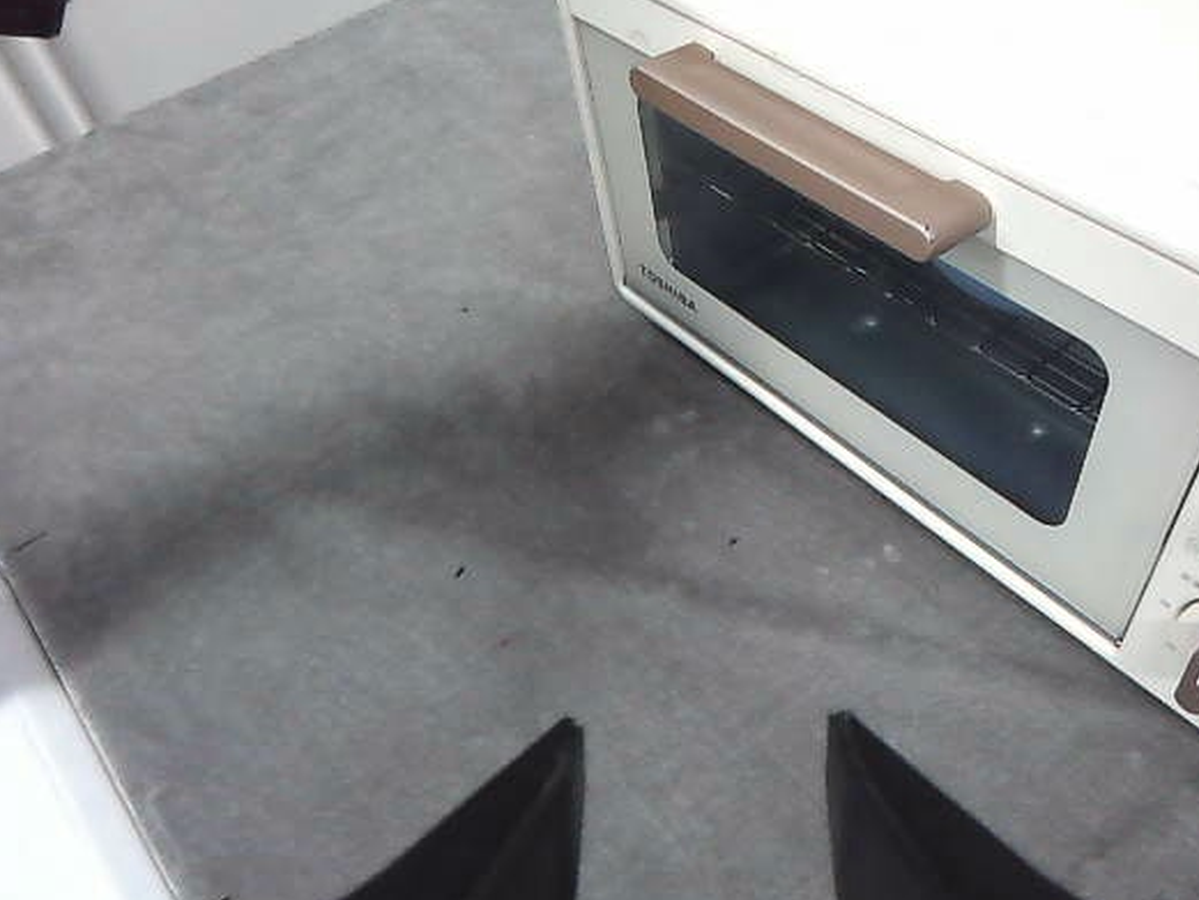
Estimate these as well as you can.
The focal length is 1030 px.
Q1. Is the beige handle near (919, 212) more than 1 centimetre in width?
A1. Yep

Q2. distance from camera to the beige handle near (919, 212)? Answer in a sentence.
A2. The beige handle near (919, 212) has a depth from the camera of 29.2 centimetres.

